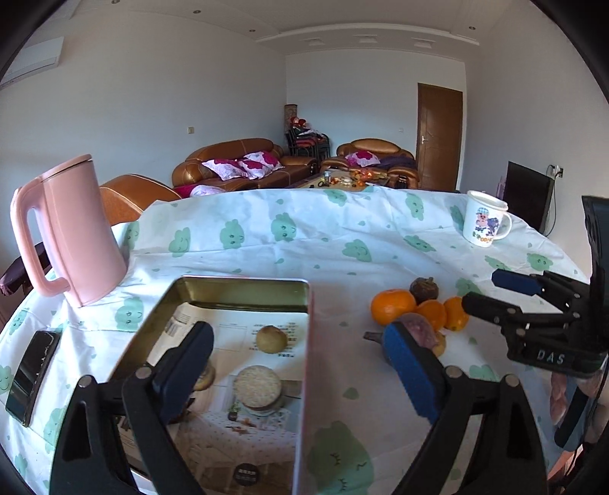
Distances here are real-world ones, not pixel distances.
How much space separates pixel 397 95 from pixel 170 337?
15.482 feet

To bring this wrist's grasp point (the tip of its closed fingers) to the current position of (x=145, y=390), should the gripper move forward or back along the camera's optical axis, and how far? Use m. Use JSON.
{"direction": "back", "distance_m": 0.074}

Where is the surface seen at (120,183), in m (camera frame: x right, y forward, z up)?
(-1.034, 1.007, 0.447)

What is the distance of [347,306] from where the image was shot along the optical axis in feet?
0.83

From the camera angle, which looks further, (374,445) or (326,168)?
(326,168)

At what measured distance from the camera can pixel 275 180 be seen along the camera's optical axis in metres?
2.62

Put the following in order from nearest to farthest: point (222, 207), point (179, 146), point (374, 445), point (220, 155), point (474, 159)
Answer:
1. point (374, 445)
2. point (222, 207)
3. point (179, 146)
4. point (220, 155)
5. point (474, 159)

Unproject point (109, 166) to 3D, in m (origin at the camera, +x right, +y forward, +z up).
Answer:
(-1.833, 1.566, 0.917)

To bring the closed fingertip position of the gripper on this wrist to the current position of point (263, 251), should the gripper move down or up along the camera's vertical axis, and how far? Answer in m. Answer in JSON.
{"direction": "up", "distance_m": 0.048}

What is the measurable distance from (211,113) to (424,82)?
371.4cm

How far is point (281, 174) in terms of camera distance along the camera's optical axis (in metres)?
2.78

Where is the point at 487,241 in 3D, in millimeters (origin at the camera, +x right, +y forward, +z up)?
(393, 363, 39)

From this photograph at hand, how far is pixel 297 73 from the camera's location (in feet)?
11.85

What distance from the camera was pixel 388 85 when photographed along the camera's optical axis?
3136 millimetres

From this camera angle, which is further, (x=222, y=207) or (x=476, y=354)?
(x=222, y=207)

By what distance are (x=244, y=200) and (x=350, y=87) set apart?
14.711ft

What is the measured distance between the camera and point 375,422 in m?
0.14

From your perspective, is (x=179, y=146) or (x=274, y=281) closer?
(x=274, y=281)

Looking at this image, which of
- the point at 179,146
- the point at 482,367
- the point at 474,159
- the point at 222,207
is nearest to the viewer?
the point at 482,367

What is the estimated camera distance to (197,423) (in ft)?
0.45

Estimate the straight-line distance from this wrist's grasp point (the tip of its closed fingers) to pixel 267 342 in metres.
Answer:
0.07

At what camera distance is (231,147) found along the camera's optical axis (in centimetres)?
278.9

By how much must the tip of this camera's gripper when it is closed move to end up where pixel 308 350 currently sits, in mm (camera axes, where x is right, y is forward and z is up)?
(8, 28, -29)

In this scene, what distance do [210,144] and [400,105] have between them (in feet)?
11.02

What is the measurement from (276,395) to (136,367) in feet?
0.42

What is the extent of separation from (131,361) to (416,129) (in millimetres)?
4688

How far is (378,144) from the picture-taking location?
11.479 ft
